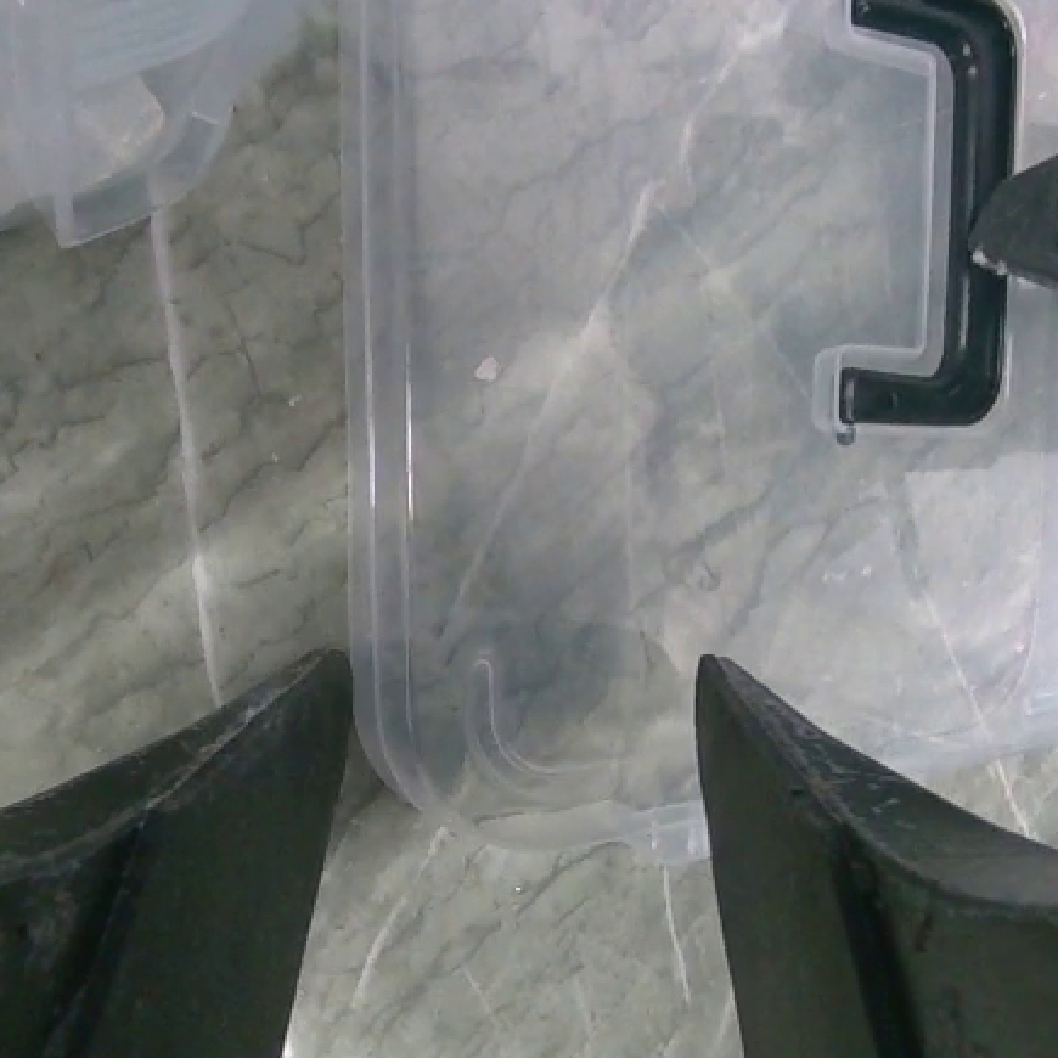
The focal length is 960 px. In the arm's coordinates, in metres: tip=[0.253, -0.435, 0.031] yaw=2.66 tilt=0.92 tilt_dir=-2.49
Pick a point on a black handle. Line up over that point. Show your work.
Black handle: pixel (940, 13)
Going straight down, the gripper lands at: (510, 666)
Error right in the picture ≈ 0.091 m
Error up in the picture ≈ 0.128 m
Picture right, in the arm's axes = (cos(yaw), sin(yaw)) = (cos(2.66), sin(2.66)) = (-0.886, 0.463)
Picture up, in the arm's axes = (-sin(yaw), cos(yaw)) = (-0.463, -0.886)
Move = error right · picture right + error up · picture up = 0.091 · (-0.886, 0.463) + 0.128 · (-0.463, -0.886) = (-0.140, -0.071) m
New position = tip + move = (0.253, -0.435) + (-0.140, -0.071) = (0.113, -0.506) m
Distance to move = √((-0.140)² + (-0.071)²) = 0.157 m
Lined up already (within 0.02 m)? 0.157 ≥ 0.02, so no
